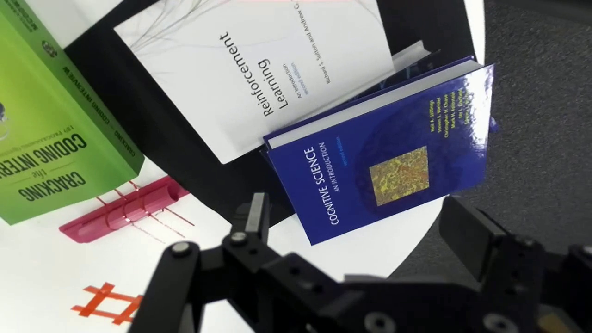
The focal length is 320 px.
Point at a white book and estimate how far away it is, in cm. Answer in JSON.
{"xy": [253, 63], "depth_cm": 33.3}
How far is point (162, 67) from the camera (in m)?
0.318
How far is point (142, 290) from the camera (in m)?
0.595
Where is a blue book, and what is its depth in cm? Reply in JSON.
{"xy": [371, 160], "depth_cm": 37.9}
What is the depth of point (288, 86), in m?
0.355
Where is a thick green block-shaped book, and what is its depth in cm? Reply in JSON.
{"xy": [70, 155], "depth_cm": 34.5}
